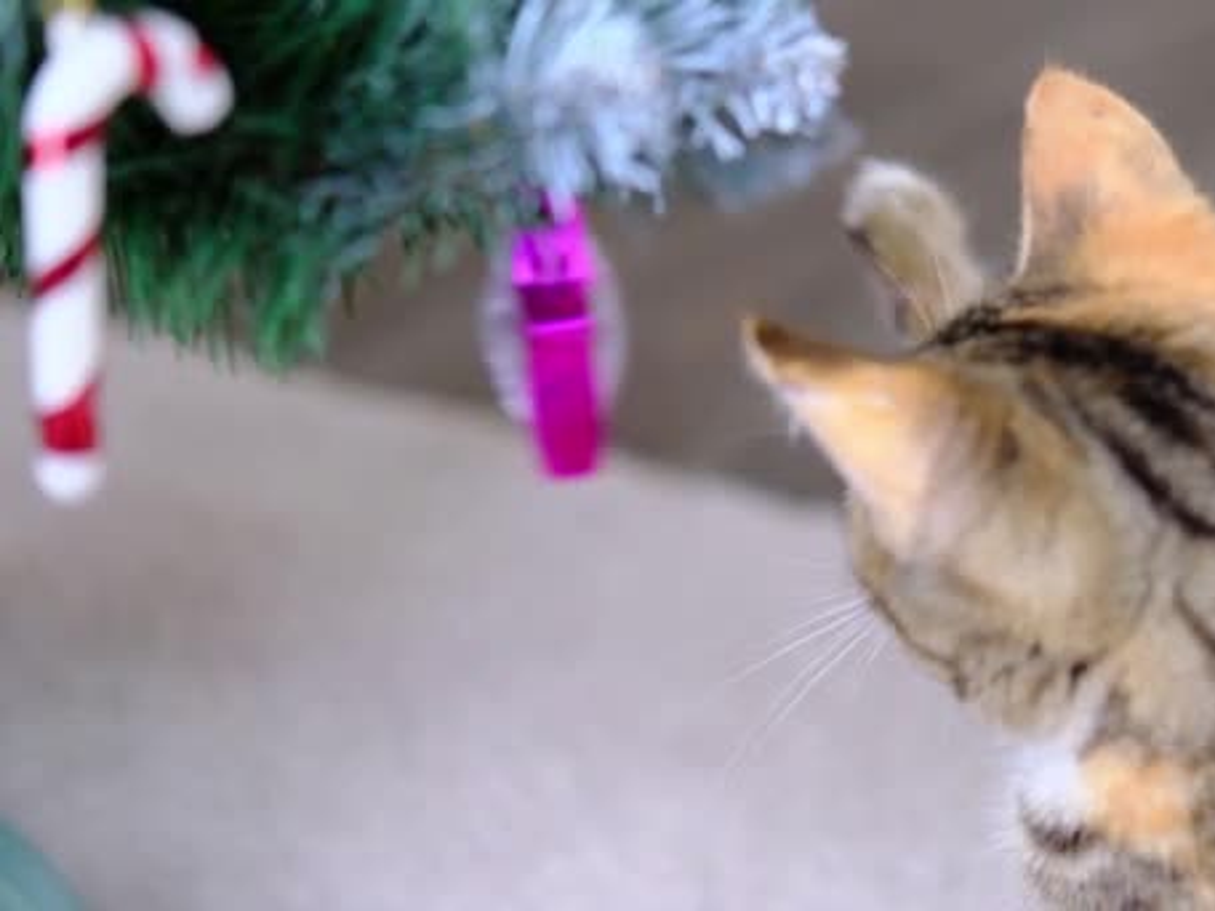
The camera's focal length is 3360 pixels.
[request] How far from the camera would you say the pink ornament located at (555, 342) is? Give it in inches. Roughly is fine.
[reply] I'd estimate 25 inches.
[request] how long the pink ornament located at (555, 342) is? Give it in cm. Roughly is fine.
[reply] It measures roughly 5 centimeters.
